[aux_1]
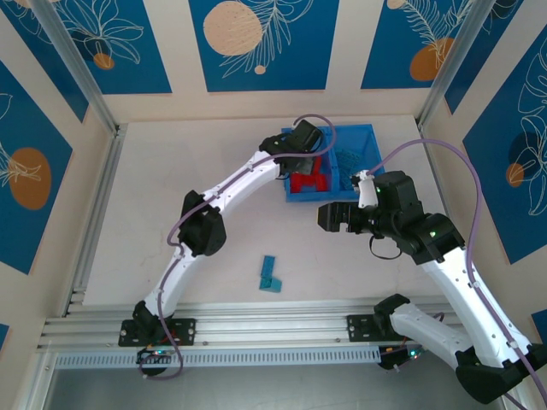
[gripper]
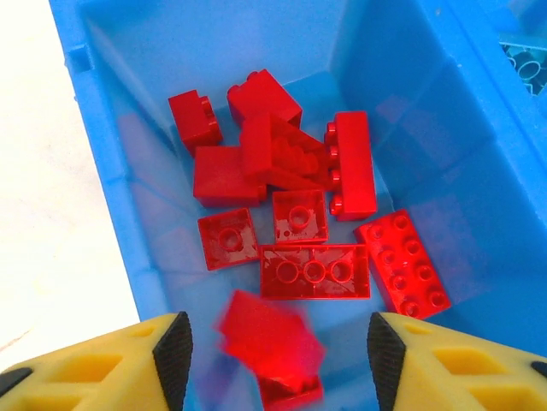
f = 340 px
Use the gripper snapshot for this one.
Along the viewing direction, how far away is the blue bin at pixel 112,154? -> Its depth is about 12.5 centimetres.
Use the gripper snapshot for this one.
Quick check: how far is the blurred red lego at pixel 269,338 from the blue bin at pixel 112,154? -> ~10.8 centimetres
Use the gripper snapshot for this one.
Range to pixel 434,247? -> I'd estimate 19.6 centimetres.
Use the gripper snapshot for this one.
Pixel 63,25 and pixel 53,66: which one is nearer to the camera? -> Pixel 63,25 is closer.
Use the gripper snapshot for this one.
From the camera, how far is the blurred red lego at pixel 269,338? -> The camera is 16.2 centimetres from the blurred red lego at pixel 269,338.
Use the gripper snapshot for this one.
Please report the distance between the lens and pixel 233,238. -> Its depth is about 20.6 centimetres.
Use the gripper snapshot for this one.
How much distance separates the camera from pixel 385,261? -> Depth: 20.1 centimetres.
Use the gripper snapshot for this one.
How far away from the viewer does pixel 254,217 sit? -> I'd say 22.3 centimetres.
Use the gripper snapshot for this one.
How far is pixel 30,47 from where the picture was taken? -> Somewhere near 25.8 centimetres.
